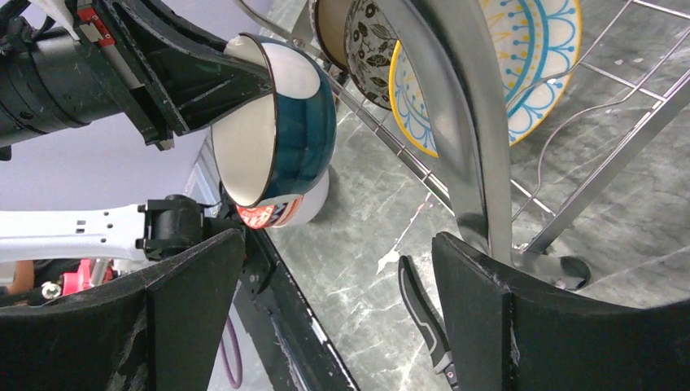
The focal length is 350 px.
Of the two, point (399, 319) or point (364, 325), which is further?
point (364, 325)

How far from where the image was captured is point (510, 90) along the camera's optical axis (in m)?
0.254

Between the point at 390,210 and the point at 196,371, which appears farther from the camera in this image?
the point at 390,210

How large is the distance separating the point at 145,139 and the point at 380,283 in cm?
24.7

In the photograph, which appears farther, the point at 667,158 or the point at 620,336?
the point at 667,158

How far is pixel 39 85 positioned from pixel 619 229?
369 millimetres

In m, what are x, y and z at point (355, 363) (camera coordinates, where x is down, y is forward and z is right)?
(0.178, 0.368, 0.005)

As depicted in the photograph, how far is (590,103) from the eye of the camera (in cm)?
25.5

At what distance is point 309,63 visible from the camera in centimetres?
21.8

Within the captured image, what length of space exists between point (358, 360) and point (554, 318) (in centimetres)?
34.3

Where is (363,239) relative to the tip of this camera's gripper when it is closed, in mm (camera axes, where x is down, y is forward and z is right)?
(32, 241, 19)

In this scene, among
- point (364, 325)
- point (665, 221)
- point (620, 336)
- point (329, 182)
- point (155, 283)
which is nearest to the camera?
point (620, 336)

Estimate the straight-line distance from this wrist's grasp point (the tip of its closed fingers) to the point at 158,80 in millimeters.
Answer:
164

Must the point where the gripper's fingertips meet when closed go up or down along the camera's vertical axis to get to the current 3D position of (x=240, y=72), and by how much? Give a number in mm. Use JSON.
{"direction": "up", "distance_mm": 106}

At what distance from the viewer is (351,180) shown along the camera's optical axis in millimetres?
420

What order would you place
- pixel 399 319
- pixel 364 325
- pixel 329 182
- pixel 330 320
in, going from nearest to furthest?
1. pixel 399 319
2. pixel 364 325
3. pixel 330 320
4. pixel 329 182

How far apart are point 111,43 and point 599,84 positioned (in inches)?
12.53

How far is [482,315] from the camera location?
0.301ft

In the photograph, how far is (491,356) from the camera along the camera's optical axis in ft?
0.283

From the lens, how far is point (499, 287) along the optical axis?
0.276 ft

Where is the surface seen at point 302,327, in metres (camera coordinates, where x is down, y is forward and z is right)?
(0.165, 0.436, -0.061)

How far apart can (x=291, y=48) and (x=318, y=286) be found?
291 millimetres

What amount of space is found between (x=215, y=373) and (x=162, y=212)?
0.275m

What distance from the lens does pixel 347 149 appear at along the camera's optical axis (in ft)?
1.417

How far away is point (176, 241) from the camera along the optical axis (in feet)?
1.487

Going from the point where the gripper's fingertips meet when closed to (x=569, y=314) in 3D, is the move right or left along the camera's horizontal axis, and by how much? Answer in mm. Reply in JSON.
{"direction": "right", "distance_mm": 41}

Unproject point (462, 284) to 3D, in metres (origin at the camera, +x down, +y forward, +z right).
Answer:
(0.028, 0.107, 0.034)
